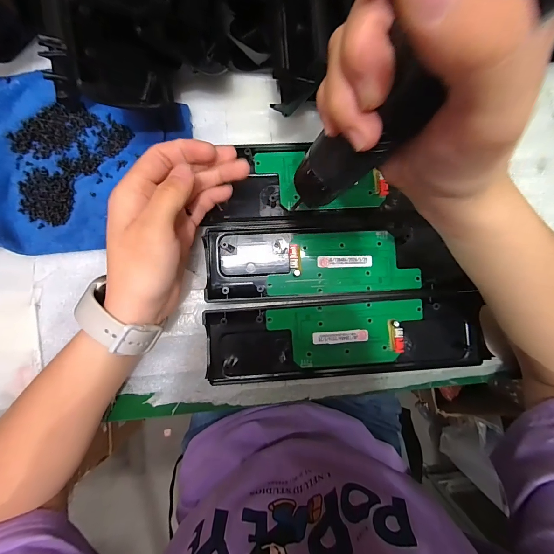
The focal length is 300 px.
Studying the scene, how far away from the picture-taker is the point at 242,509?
254 millimetres

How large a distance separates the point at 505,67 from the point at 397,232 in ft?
0.697

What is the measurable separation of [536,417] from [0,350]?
0.451 m

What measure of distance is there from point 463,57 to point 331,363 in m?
0.234

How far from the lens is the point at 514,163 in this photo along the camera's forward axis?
0.939 ft

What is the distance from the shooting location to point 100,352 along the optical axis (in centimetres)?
20.4

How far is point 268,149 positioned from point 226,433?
0.352 metres

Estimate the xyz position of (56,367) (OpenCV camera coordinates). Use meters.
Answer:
(-0.157, 0.065, 0.216)

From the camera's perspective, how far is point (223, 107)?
0.936 feet

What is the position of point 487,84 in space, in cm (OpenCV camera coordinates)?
(5.6, -5.1, 8.1)

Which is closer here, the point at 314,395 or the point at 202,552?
the point at 202,552

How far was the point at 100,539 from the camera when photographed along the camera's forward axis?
38.91 inches

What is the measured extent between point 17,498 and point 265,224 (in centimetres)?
28.7

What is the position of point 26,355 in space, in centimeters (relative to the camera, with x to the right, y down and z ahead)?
(-22.4, 7.0, 27.1)

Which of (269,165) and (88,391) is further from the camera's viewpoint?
(269,165)

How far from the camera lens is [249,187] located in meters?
0.281

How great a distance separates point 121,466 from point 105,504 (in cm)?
12.1

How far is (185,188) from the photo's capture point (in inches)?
7.80

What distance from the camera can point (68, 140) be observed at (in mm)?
279

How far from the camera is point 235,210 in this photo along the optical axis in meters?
0.284

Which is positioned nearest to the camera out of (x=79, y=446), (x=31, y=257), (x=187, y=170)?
(x=187, y=170)

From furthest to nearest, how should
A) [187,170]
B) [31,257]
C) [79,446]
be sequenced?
[31,257] > [79,446] > [187,170]

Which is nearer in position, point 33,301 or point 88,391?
point 88,391
